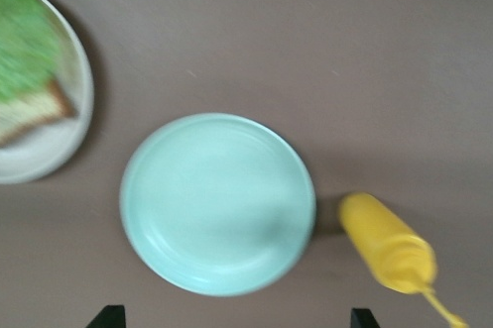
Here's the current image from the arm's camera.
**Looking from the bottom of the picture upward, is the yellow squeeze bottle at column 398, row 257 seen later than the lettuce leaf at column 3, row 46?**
no

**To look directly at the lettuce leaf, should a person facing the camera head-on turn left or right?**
right

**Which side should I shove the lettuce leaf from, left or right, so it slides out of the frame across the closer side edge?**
right

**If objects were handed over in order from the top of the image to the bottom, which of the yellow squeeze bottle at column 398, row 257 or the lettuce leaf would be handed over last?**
the yellow squeeze bottle

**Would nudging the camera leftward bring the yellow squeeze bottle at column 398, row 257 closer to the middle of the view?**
no

